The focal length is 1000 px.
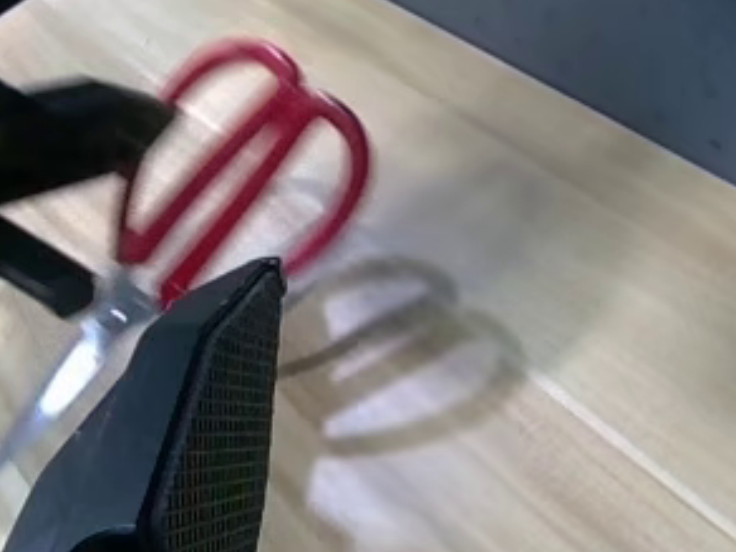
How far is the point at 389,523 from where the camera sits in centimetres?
30.0

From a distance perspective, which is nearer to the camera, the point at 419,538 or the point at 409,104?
the point at 419,538

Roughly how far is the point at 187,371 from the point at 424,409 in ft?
0.727

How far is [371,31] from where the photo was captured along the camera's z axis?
0.451m

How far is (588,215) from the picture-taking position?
346mm

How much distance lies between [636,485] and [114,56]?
34.1cm

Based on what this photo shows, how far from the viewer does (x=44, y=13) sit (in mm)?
549

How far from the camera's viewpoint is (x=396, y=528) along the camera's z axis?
0.298 m

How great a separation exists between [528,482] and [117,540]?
220 millimetres

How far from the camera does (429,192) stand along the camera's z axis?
37.8 cm

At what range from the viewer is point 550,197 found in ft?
1.172

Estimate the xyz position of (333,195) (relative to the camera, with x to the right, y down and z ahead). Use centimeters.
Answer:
(-1.3, -3.2, 39.9)

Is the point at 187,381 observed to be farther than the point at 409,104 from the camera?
No

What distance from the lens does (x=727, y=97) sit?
312mm

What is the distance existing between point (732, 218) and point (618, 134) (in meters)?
0.061

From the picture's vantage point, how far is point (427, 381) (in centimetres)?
32.4

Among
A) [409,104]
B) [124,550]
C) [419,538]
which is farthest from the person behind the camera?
[409,104]

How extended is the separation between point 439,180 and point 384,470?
12.1cm

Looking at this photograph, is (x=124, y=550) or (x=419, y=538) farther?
(x=419, y=538)

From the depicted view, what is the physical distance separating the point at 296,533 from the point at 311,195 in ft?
0.472

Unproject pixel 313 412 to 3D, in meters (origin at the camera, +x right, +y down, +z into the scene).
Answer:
(-0.017, 0.044, 0.335)

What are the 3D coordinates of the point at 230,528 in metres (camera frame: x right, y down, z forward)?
(-0.014, 0.026, 0.105)

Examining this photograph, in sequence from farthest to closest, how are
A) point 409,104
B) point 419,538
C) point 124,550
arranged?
point 409,104
point 419,538
point 124,550
